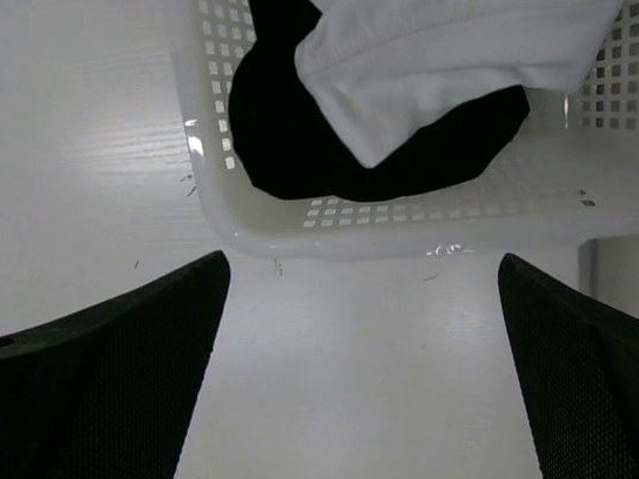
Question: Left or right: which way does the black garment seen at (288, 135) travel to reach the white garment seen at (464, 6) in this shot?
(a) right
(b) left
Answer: a

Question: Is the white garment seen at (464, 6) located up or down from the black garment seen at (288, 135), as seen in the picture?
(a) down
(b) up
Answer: b

